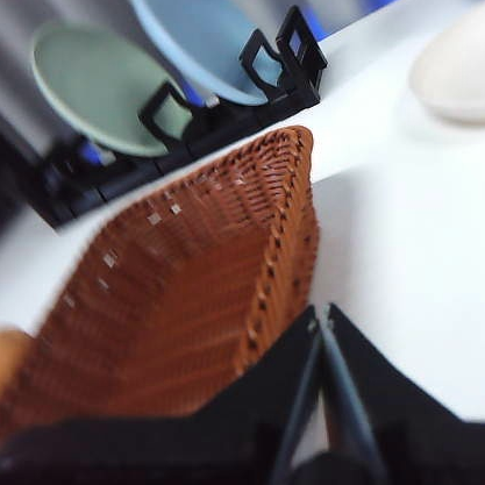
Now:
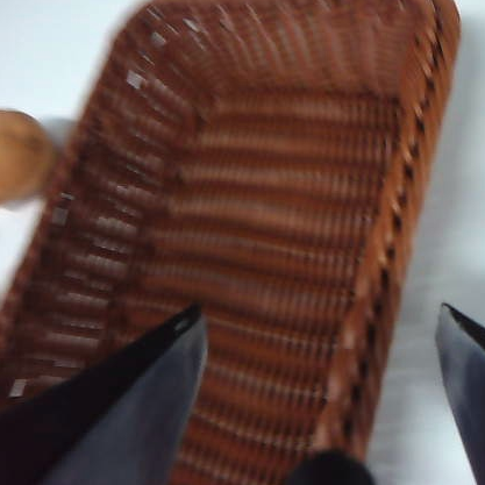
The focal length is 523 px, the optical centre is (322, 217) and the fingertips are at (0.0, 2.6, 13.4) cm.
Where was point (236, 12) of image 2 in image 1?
[179, 193]
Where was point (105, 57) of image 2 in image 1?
[86, 247]
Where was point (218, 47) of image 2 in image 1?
[170, 228]
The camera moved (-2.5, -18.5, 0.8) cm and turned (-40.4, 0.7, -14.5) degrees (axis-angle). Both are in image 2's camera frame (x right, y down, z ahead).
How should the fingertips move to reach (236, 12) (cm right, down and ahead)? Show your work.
Same point in image 1: (179, 193)
Lens distortion: small
Corrected for the turn = (179, 193) rotated by (40.4, -0.7, 14.5) degrees = (189, -329)
Disparity in y = -329 − 12 = -341 px
Pixels from centre = -329 − 217 = -546 px
Depth = (focal length × move down − pixels from centre × move ahead) ÷ disparity = (523 × (-18.5) − (-546) × 0.8) ÷ (-341) = (-9675.5 − (-436.8)) ÷ (-341) = -9238.7 ÷ (-341) = 27.1 cm
Right of the camera = (x − centre x) × depth ÷ focal length = (236 − 322) × 27.1 ÷ 523 = -4.5 cm
Down from the camera = (y − centre y) × depth ÷ focal length = (12 − 217) × 27.1 ÷ 523 = -10.6 cm
From the fingertips = (right, down, depth) − fingertips = (-4.5, -10.6, 27.1) − (0.0, 2.6, 13.4) = (-4.5, -13.2, 13.7) cm
Between the fingers? no
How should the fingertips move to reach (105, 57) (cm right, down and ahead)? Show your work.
Same point in image 1: (86, 247)
Lens distortion: small
Corrected for the turn = (86, 247) rotated by (40.4, -0.7, 14.5) degrees = (61, -269)
Disparity in y = -269 − 57 = -326 px
Pixels from centre = -269 − 217 = -486 px
Depth = (focal length × move down − pixels from centre × move ahead) ÷ disparity = (523 × (-18.5) − (-486) × 0.8) ÷ (-326) = (-9675.5 − (-388.8)) ÷ (-326) = -9286.7 ÷ (-326) = 28.5 cm
Right of the camera ≈ -11.7 cm
Down from the camera ≈ -8.6 cm
From the fingertips = (right, down, depth) − fingertips = (-11.7, -8.6, 28.5) − (0.0, 2.6, 13.4) = (-11.7, -11.2, 15.1) cm
Between the fingers? no
